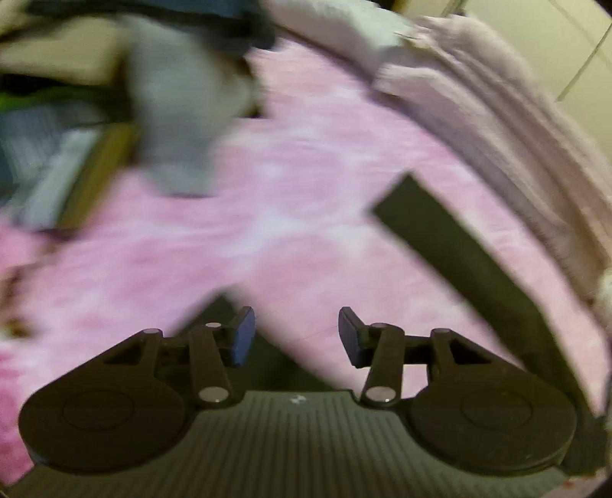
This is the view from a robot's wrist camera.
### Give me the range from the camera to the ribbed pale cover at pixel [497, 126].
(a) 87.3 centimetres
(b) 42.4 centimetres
b

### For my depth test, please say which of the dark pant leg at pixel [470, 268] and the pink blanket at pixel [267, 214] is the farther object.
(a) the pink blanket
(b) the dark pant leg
b

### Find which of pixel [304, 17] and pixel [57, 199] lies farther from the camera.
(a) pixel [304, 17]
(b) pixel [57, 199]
a

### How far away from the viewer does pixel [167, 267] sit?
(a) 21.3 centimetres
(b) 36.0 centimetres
a

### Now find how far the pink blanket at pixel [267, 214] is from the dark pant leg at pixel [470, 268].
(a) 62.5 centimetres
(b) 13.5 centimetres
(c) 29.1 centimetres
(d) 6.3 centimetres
c

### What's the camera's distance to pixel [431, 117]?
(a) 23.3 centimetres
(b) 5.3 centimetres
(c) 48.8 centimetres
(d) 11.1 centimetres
c

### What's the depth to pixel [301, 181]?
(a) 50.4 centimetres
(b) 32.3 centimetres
b

